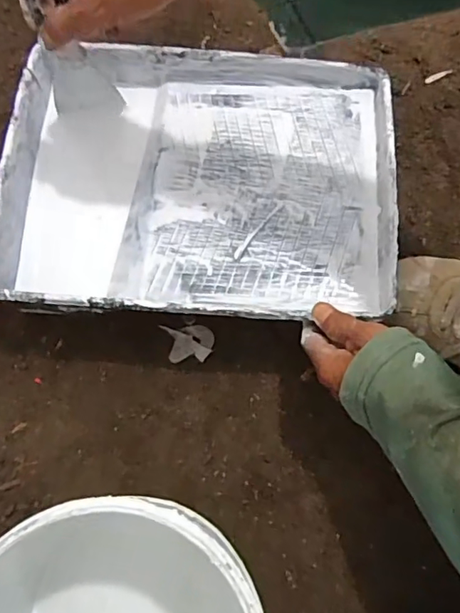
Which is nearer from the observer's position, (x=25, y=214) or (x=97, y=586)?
(x=97, y=586)

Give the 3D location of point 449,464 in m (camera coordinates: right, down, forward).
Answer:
(0.134, 0.097, 0.324)

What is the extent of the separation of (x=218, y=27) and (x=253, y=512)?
1.719ft

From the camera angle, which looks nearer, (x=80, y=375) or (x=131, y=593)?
(x=131, y=593)

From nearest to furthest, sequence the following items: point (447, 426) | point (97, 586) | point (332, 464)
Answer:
1. point (447, 426)
2. point (97, 586)
3. point (332, 464)

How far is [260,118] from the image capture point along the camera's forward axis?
1.751 feet

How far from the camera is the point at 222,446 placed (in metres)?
0.49

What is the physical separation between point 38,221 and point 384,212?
328mm

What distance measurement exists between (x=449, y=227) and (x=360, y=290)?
16.2cm

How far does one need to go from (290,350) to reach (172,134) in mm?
246

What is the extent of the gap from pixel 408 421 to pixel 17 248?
1.214ft

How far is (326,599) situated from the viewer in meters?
0.45

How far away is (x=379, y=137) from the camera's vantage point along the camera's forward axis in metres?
0.52

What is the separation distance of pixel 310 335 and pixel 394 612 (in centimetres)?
24.8

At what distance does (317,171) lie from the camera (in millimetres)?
508

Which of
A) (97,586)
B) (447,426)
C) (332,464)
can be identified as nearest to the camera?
(447,426)

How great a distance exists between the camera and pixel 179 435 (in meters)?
0.49

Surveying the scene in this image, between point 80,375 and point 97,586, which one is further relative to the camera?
point 80,375

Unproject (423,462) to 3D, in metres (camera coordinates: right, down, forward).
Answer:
(0.125, 0.101, 0.342)

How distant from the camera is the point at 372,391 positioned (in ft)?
1.20

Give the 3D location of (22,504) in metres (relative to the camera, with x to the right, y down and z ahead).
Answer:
(-0.183, 0.175, 0.465)

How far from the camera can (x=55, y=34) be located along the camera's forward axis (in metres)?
0.39

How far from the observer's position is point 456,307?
1.573ft
